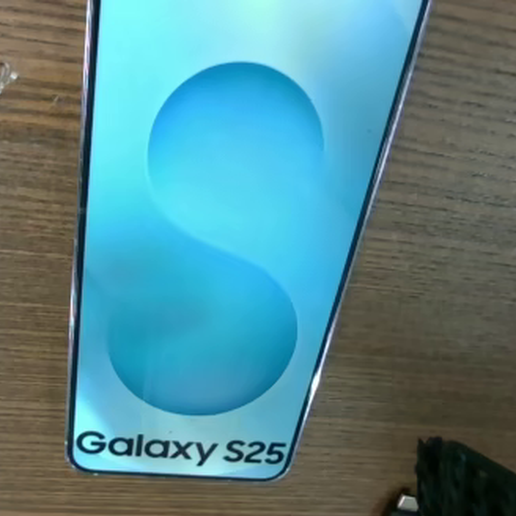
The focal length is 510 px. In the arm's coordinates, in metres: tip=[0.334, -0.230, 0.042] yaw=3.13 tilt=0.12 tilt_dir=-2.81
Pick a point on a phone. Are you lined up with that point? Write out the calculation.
Phone: at (244, 96)
Spot straight below the gripper: (168, 342)
Offset right in the image ≈ 0.016 m
Offset up in the image ≈ 0.062 m
Image right, in the arm's axes = (cos(yaw), sin(yaw)) = (cos(3.13), sin(3.13)) = (-1.000, 0.012)
Image up, in the arm's axes = (-sin(yaw), cos(yaw)) = (-0.012, -1.000)
Move = offset right · image right + offset up · image up = 0.016 · (-1.000, 0.012) + 0.062 · (-0.012, -1.000) = (-0.017, -0.062) m
Target = tip + move = (0.334, -0.230) + (-0.017, -0.062) = (0.317, -0.292) m
Length of the move = √((-0.017)² + (-0.062)²) = 0.064 m
Lined up (within 0.02 m)? 0.064 ≥ 0.02, so no
